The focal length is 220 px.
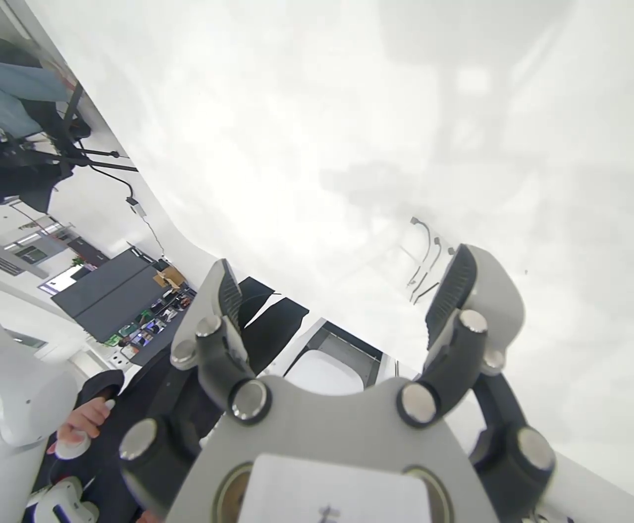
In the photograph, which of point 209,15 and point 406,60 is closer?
point 406,60

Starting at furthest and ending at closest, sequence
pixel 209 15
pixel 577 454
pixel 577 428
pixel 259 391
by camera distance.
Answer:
pixel 577 454, pixel 577 428, pixel 209 15, pixel 259 391

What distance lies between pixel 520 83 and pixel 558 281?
128 mm

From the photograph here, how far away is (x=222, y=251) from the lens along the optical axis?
1.401ft

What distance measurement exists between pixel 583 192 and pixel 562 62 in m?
0.06

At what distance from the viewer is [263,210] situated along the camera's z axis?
0.27 meters

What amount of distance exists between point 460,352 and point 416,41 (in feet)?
0.45

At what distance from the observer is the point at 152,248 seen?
3.88 metres

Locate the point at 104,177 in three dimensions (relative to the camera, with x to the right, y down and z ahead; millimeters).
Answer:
(-2706, -783, 2577)

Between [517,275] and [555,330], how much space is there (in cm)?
6.4

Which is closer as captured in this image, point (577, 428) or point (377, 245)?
point (377, 245)

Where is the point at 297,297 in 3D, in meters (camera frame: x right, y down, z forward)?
(-0.068, 0.095, 0.396)

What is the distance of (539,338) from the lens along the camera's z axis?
0.19 m

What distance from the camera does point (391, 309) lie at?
0.27 m

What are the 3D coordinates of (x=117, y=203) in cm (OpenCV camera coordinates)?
(-298.9, -55.8, 302.2)

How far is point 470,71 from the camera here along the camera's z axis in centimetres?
10.5

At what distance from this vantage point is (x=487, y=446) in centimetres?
6.3

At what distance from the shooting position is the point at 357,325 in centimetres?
35.4

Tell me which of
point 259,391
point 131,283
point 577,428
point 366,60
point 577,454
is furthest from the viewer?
point 131,283

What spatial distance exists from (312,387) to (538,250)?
1.429 ft

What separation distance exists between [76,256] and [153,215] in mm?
4006

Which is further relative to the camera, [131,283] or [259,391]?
[131,283]

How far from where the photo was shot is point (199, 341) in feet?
0.24
